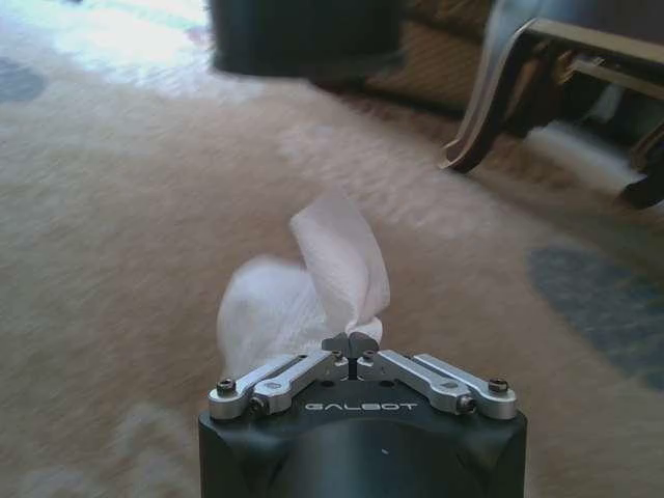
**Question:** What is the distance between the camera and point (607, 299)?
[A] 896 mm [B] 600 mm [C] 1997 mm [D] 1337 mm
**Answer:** B

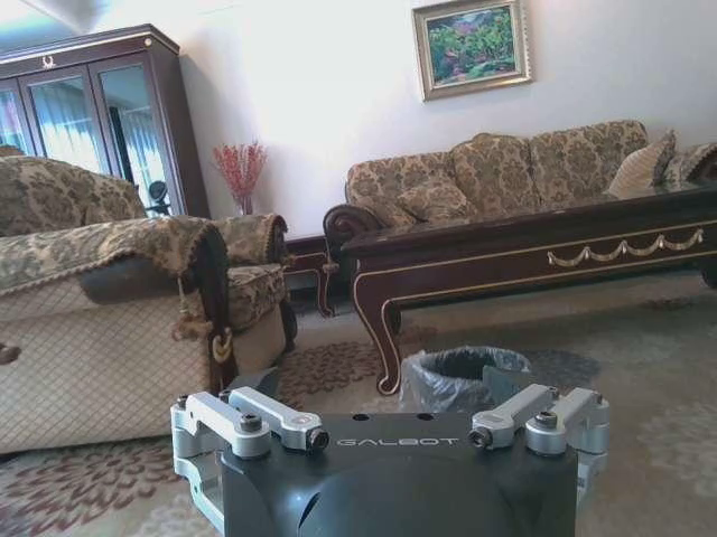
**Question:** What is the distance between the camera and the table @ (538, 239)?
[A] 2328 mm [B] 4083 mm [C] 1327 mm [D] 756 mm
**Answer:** C

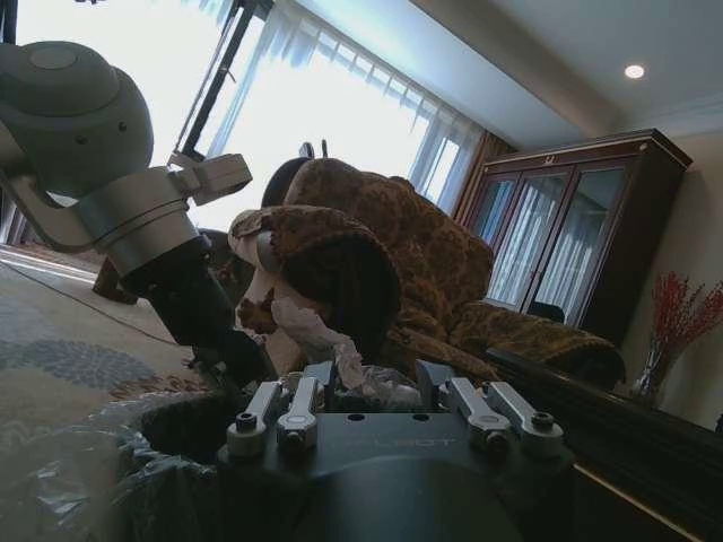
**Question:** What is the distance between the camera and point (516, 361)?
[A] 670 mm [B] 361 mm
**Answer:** A

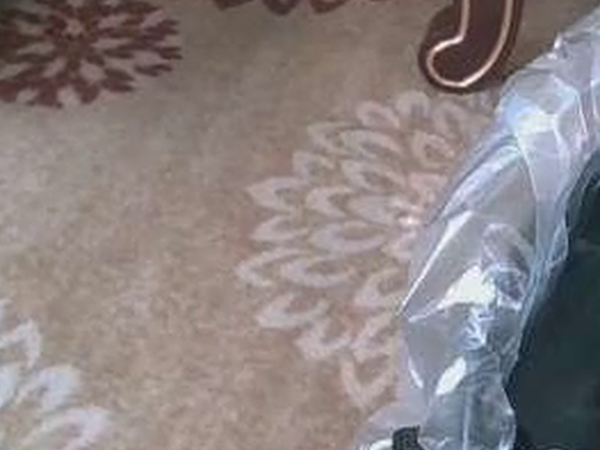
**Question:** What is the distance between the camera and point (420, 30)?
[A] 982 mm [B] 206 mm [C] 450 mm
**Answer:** A

